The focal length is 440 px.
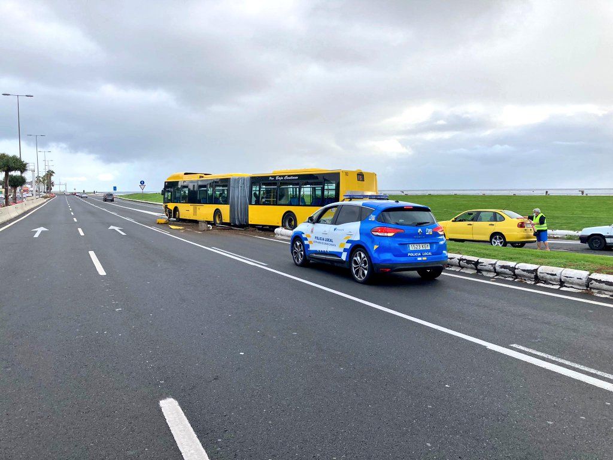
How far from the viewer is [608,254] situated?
15.2 metres

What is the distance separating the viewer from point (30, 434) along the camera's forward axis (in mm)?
3188

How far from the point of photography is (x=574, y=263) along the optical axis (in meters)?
9.68

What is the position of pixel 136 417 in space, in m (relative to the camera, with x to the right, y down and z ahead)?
(-1.32, 1.45, 3.43)

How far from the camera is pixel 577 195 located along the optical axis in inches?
1991

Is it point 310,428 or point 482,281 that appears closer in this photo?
point 310,428

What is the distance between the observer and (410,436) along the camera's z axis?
3.14 metres

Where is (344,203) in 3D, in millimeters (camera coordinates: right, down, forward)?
(873, -598, 10203)

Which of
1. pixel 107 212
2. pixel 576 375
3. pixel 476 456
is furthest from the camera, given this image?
pixel 107 212

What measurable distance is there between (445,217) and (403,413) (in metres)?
28.1

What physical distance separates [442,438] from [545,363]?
6.85 ft

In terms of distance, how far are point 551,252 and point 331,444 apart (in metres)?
11.2

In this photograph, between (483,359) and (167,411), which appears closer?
(167,411)

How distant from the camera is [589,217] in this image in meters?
28.5

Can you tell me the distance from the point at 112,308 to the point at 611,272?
898 cm

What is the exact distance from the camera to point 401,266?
8.63 meters

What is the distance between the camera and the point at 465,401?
3713 millimetres

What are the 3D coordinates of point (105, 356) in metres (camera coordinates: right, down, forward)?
(-2.17, 1.36, 4.79)

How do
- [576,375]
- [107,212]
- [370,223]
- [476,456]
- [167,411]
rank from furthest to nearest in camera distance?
[107,212] > [370,223] > [576,375] > [167,411] > [476,456]

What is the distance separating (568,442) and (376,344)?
2.32 meters

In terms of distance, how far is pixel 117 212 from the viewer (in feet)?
134

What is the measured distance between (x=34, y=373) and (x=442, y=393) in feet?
12.6

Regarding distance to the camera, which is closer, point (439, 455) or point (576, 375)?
point (439, 455)
